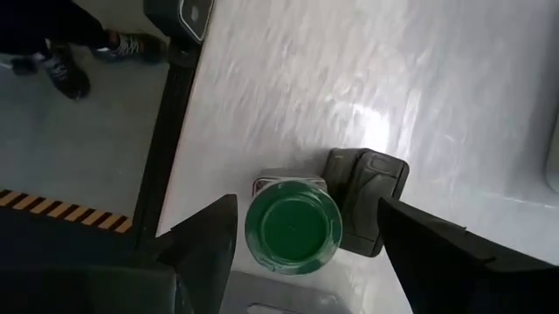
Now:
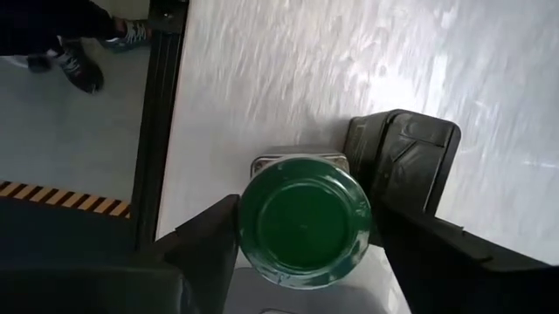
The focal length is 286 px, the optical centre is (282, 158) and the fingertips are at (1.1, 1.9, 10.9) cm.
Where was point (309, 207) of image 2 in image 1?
[299, 217]
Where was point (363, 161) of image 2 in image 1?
[339, 185]
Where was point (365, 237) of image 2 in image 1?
[336, 242]
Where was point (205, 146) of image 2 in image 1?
[207, 165]
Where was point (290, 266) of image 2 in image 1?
[282, 258]
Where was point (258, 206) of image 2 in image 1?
[264, 215]
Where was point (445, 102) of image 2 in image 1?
[406, 142]
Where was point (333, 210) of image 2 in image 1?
[315, 219]
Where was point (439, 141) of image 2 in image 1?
[393, 174]
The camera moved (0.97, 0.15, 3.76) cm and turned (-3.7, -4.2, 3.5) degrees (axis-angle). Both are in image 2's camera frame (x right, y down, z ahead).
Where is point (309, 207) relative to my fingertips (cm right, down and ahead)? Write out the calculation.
Match in image 1: (299, 217)
Lens distortion: small
With the camera's turn undone = (299, 217) rotated by (3.7, 4.2, -3.5) degrees = (323, 197)
Shift in x = 323 − 309 = 14 px
Pixels from centre = 323 − 282 = 41 px
Depth = (focal length × move right − pixels from centre × move ahead) / shift = (286 × 0.97 − 41 × 3.76) / 14 = (277.42 − 154.16) / 14 = 123.26 / 14 = 8.8 cm
Right of the camera = (x − centre x) × depth / focal length = (309 − 282) × 8.8 / 286 = 0.8 cm
Down from the camera = (y − centre y) × depth / focal length = (207 − 158) × 8.8 / 286 = 1.5 cm
Offset = (right, down, depth) − fingertips = (0.8, 1.5, 8.8) − (1.1, 1.9, 10.9) = (-0.3, -0.4, -2.1) cm
Between the fingers? maybe
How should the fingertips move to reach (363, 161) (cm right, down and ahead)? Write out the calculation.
Match in image 1: (339, 185)
Lens distortion: small
With the camera's turn undone = (339, 185) rotated by (3.7, 4.2, -3.5) degrees = (362, 163)
Shift in y = 163 − 161 = 2 px, too small to triangulate
Estimated depth ≈ 13.8 cm
Right of the camera = (x − centre x) × depth / focal length = (363 − 282) × 13.8 / 286 = 3.9 cm
Down from the camera = (y − centre y) × depth / focal length = (161 − 158) × 13.8 / 286 = 0.1 cm
Offset = (right, down, depth) − fingertips = (3.9, 0.1, 13.8) − (1.1, 1.9, 10.9) = (2.8, -1.8, 2.9) cm
Between the fingers? no
